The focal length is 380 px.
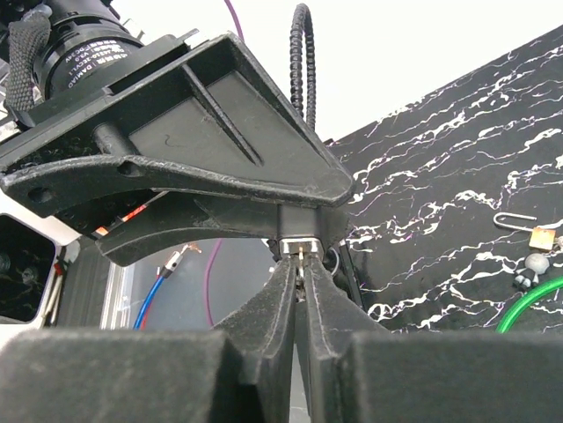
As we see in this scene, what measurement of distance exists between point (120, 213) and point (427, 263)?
47.5 cm

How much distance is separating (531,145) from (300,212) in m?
0.57

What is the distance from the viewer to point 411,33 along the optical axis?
2.198ft

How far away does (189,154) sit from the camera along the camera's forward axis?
0.15m

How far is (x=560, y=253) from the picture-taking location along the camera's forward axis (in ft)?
1.53

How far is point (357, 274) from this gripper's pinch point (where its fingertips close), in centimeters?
47.6

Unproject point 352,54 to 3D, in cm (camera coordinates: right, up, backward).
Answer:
(13.1, 28.8, -69.4)

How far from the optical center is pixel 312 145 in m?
0.14

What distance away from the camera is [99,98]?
14.2cm

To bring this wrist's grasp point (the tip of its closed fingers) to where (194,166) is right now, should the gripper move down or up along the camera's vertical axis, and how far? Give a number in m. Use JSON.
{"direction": "up", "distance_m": 0.037}

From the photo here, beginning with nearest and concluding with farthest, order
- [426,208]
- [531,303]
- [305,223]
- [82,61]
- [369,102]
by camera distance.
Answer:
[305,223] < [82,61] < [531,303] < [426,208] < [369,102]

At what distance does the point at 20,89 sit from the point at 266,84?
0.320 feet

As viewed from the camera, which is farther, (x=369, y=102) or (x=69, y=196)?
(x=369, y=102)

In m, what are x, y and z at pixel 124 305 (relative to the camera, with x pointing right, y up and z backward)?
(-0.345, -0.207, -0.858)

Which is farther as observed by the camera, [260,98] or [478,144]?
[478,144]

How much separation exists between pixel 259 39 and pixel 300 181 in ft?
1.96

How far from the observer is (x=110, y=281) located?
0.93 meters

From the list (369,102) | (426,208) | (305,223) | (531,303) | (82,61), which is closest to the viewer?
(305,223)

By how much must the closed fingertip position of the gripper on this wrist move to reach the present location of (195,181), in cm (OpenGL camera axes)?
(-3.8, 3.2, 0.8)

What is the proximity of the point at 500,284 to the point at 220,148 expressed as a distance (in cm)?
47.6

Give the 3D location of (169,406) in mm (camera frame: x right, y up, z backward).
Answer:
(-9, -16, -31)

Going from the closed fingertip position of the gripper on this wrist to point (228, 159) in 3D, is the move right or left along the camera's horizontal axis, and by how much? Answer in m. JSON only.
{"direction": "left", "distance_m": 0.027}

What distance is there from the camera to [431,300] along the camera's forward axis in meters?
0.52

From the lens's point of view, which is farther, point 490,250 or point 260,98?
point 490,250

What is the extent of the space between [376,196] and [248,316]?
605mm

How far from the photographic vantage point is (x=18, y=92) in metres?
0.15

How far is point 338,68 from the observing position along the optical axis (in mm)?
713
